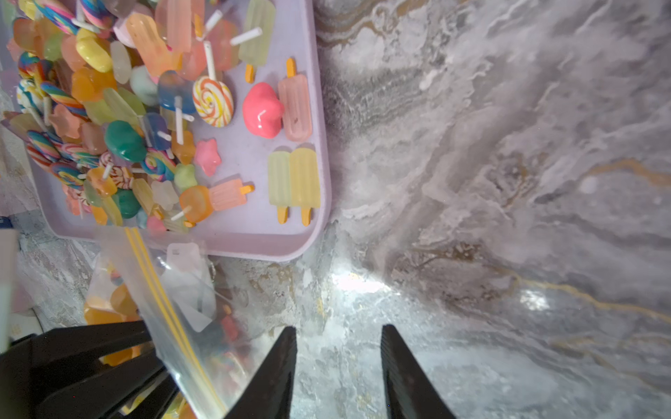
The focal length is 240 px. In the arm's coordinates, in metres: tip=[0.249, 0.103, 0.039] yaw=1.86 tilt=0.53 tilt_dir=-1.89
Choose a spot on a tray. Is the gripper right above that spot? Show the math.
Tray: at (241, 232)
Where the gripper would land: (363, 300)
Offset right in the picture ≈ -0.081 m
Offset up in the picture ≈ 0.025 m
Picture right, in the arm's axes = (cos(yaw), sin(yaw)) = (cos(1.86), sin(1.86)) = (-0.285, 0.958)
Picture up, in the arm's axes = (-sin(yaw), cos(yaw)) = (-0.958, -0.285)
Move = offset right · picture right + offset up · picture up = -0.081 · (-0.285, 0.958) + 0.025 · (-0.958, -0.285) = (-0.001, -0.085) m
Target = tip + move = (0.249, 0.103) + (-0.001, -0.085) = (0.248, 0.018) m
Length of the move = √((-0.001)² + (-0.085)²) = 0.085 m
Lined up (within 0.02 m)? 0.085 ≥ 0.02, so no
